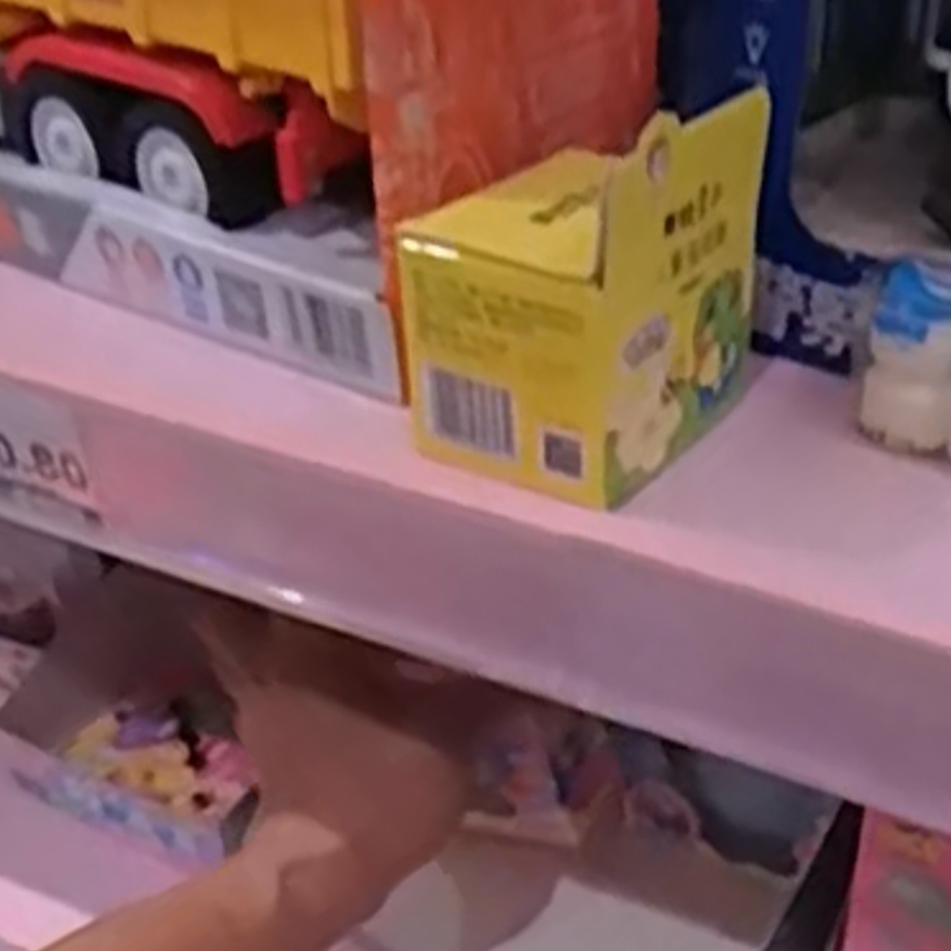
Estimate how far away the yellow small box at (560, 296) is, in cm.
38.7
